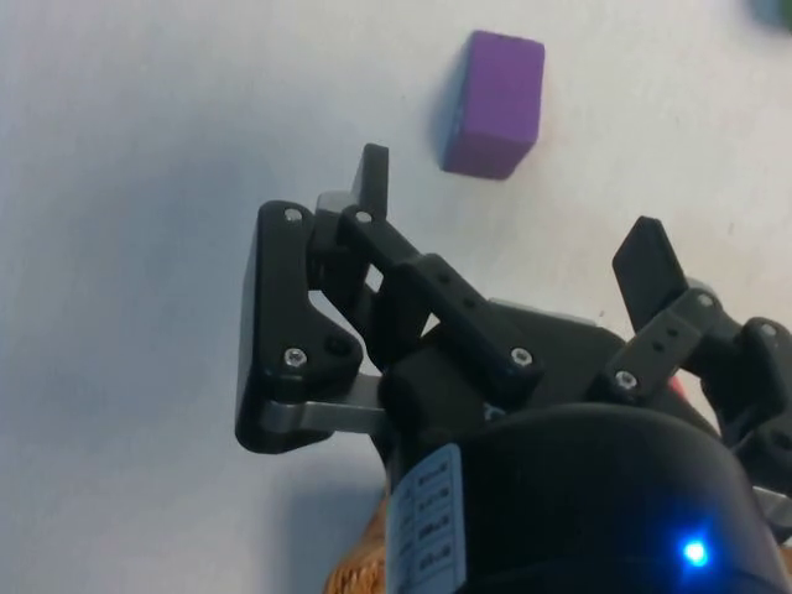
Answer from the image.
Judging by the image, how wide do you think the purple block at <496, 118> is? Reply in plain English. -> Close to 3.1 cm.
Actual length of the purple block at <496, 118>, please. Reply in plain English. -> Maybe 5.8 cm.
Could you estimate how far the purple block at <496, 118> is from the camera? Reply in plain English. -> Depth: 28.7 cm.
